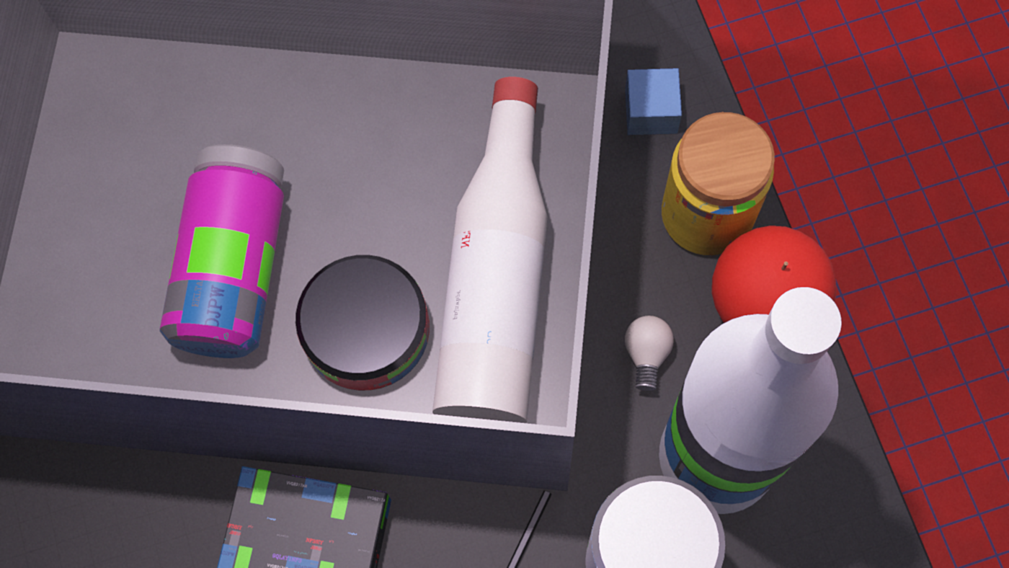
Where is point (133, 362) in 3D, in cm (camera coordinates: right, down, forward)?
(-24.7, 5.2, 89.3)

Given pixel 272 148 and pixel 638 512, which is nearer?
pixel 638 512

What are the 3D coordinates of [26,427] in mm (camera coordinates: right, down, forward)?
(-300, 90, 843)

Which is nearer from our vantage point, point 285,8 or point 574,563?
point 574,563

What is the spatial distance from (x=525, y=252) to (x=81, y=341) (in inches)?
12.02

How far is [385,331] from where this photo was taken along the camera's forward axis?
0.859 m

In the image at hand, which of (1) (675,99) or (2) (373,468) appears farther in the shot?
(1) (675,99)

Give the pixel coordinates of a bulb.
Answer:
[648,348]

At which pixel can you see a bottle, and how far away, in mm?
[754,401], 649 mm

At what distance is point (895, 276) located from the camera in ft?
5.372

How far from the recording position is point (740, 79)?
1.726 metres

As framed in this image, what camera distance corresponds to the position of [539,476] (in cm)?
82.3

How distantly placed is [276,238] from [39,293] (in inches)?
6.69

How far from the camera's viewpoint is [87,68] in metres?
0.963

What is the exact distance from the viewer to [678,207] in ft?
2.817

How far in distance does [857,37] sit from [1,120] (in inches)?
46.48

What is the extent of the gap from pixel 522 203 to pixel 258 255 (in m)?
0.173

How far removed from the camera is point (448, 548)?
2.797 feet

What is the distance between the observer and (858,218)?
1.662m
